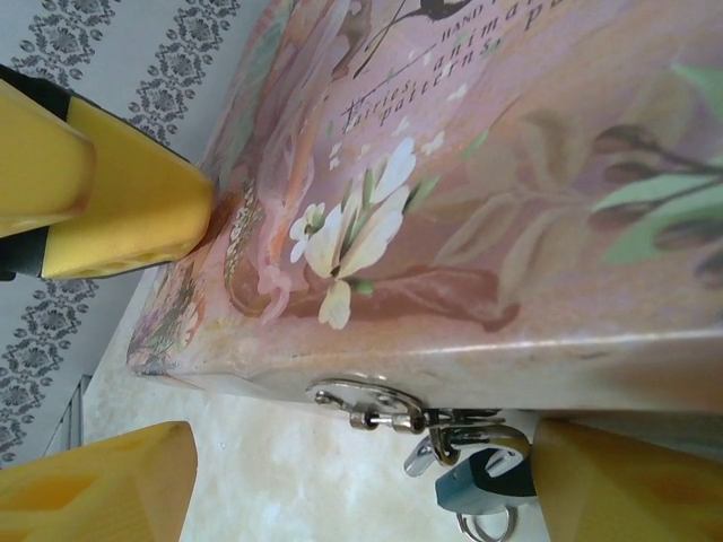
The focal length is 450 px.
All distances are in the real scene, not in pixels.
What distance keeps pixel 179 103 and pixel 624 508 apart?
0.73 metres

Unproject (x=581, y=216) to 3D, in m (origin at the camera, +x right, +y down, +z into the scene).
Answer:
(0.021, -0.006, 0.042)

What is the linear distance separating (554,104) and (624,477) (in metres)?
0.06

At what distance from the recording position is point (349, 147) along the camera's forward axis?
0.284ft

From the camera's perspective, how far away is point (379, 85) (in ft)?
0.28

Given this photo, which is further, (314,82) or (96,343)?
(96,343)

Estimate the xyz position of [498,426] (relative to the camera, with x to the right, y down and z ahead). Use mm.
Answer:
(27, 30, 88)

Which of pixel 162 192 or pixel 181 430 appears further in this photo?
pixel 162 192

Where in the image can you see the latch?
(367, 404)

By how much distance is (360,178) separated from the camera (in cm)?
7.8

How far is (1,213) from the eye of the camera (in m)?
0.08

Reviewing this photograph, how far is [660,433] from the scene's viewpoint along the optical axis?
0.330 feet

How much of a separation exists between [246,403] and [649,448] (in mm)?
217

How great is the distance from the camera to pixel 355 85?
95mm

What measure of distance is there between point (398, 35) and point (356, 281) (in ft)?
0.18

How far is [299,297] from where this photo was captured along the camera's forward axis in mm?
78

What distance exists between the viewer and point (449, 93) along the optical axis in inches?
2.68

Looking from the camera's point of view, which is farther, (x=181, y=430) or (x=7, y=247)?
(x=7, y=247)
